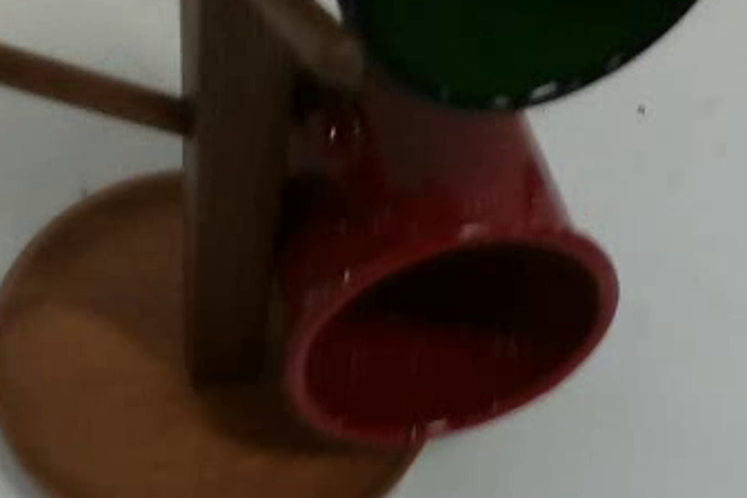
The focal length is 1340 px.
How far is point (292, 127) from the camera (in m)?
0.34
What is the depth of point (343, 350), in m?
0.41
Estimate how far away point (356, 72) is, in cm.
24.0
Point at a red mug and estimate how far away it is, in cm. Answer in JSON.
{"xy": [445, 292], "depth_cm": 42.9}
